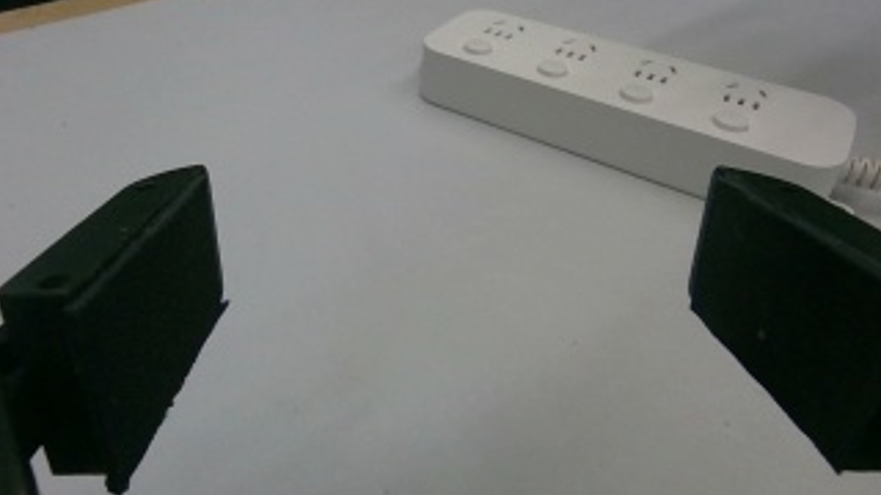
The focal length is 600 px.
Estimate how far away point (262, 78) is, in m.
0.358
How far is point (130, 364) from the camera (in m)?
0.076
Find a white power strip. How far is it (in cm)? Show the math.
Location: (664, 116)
Edge pixels: (426, 58), (841, 167)
Apparent span = √((841 - 426)² + (167 - 58)²) = 429 px
Real span ≈ 19.4 cm
Depth = focal length × real span / apparent span = 600 × 19.4 / 429 = 27.1 cm
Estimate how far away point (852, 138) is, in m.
0.252
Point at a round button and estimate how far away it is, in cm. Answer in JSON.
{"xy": [730, 122], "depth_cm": 25.9}
